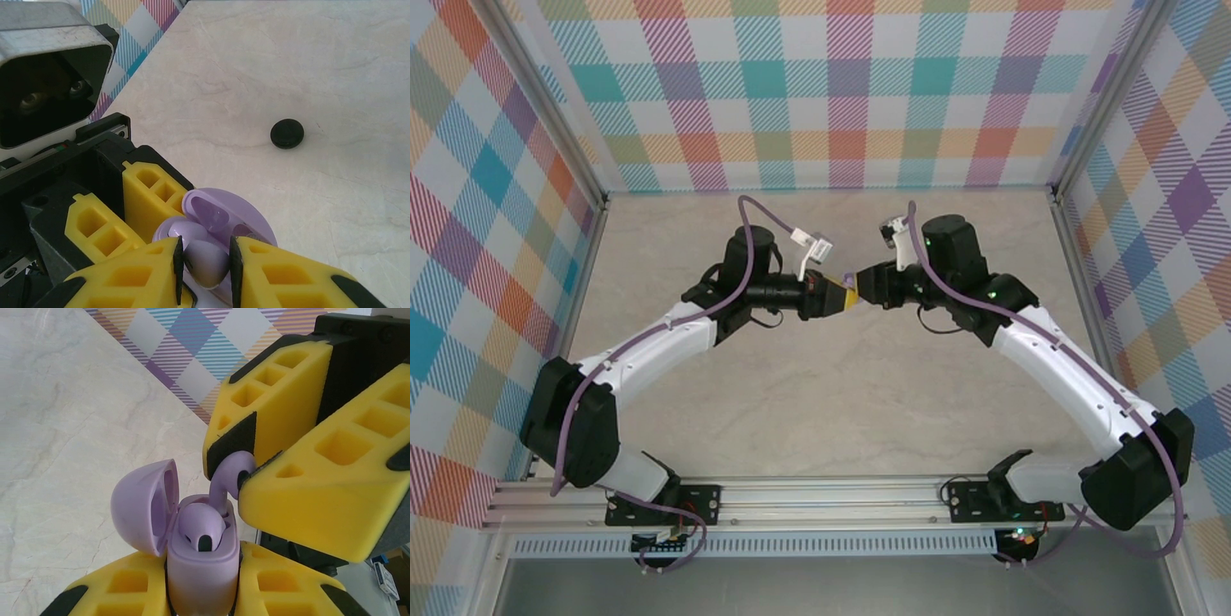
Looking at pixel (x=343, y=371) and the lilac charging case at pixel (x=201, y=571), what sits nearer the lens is the lilac charging case at pixel (x=201, y=571).
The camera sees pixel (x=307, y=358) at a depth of 92 mm.
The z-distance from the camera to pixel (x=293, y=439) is 104 mm.
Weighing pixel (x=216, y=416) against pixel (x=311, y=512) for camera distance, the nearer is pixel (x=311, y=512).
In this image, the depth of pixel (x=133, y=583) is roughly 68 mm.
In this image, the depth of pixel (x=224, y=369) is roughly 630 mm.
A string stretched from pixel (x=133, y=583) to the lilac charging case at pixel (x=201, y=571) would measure 21 mm.
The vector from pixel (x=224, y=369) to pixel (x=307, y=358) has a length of 572 mm.
